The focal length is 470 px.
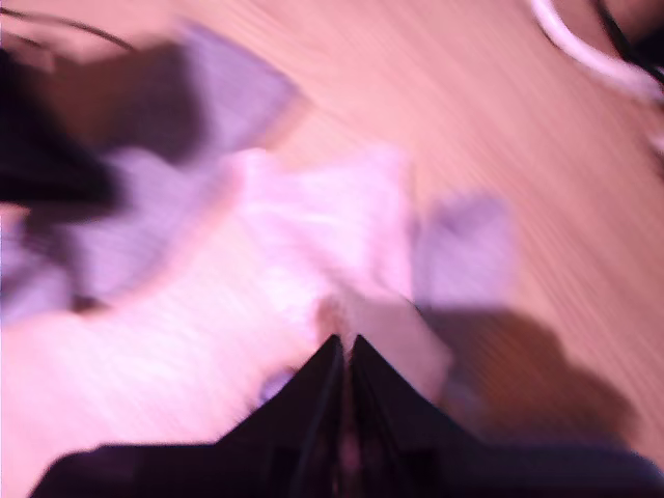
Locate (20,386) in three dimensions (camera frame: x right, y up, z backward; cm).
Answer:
(-16.3, -6.9, -24.0)

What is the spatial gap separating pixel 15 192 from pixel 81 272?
0.050 meters

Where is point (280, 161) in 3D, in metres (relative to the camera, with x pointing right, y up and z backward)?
(-0.034, 0.053, -0.274)

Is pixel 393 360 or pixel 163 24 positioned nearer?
pixel 393 360

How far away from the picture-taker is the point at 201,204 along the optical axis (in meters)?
0.265

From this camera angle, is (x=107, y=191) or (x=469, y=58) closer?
(x=107, y=191)

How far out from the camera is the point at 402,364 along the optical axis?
25.6 cm

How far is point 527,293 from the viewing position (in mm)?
273

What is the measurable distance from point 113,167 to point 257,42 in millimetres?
114

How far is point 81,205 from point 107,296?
0.052 meters

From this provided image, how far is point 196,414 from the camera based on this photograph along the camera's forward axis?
0.245 m

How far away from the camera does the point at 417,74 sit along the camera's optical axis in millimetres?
292

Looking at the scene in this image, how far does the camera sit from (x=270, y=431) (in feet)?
0.268

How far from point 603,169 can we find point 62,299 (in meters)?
0.320

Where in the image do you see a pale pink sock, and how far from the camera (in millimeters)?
[322, 229], 269 millimeters

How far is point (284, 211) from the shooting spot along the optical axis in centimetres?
26.9

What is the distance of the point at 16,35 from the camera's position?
274 millimetres
